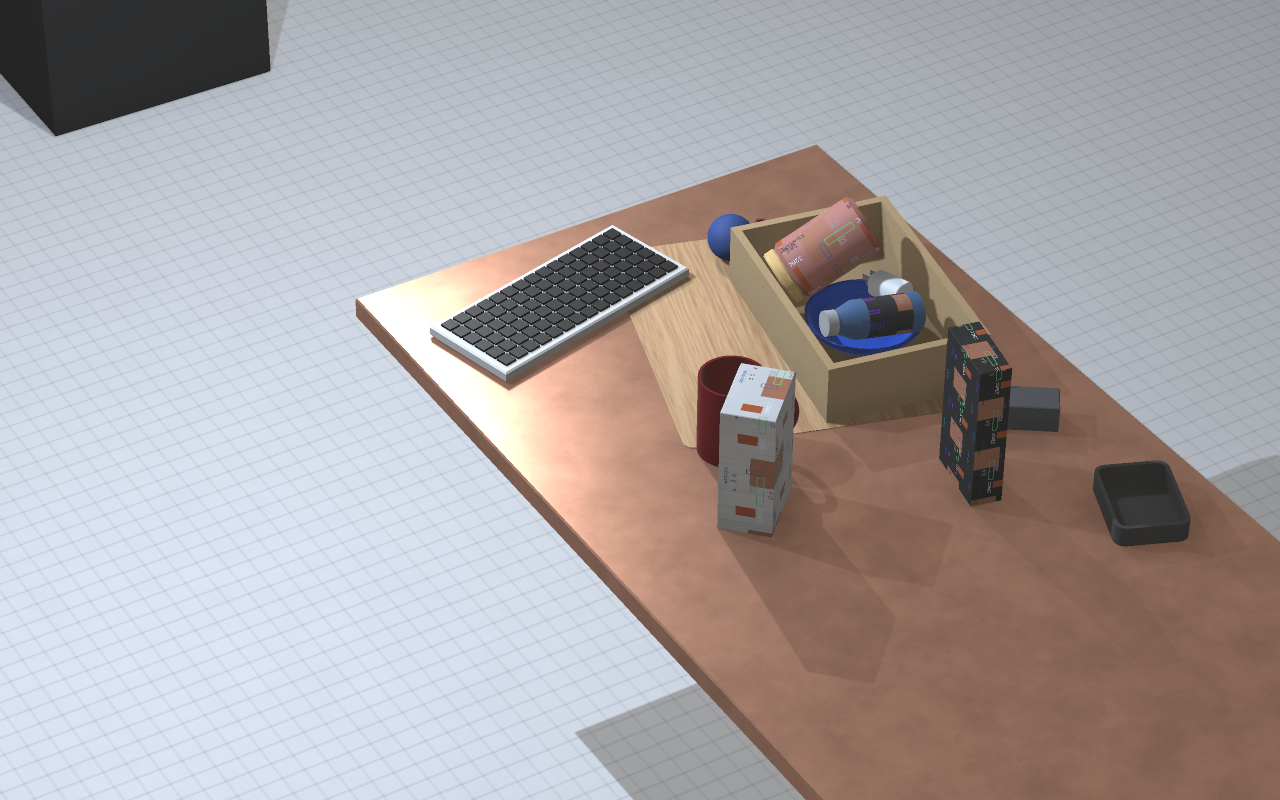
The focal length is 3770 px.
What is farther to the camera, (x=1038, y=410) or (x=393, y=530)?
(x=393, y=530)

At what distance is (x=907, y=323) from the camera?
432.9cm

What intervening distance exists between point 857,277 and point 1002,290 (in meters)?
1.257

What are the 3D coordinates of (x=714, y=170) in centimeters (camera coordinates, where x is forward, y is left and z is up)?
(597.9, -11.8, 36.4)

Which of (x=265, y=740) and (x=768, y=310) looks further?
(x=265, y=740)

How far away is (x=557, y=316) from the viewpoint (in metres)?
4.408

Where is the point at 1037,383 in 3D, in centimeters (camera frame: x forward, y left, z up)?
(434.1, -45.8, 1.9)

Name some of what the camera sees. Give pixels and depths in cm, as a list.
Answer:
- box (975, 413): 408.6 cm
- tray (1141, 503): 416.1 cm

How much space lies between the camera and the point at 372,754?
4.885 metres

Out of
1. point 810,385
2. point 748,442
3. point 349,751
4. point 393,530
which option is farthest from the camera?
point 393,530

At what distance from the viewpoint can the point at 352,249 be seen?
228.23 inches

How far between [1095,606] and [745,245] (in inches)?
26.54

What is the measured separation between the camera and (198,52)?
20.018ft

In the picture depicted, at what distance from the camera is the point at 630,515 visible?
4.142 m

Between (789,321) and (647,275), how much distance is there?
0.230 meters

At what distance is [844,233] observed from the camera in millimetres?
4367

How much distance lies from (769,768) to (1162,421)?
3.115ft

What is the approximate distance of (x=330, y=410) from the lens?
5471 mm
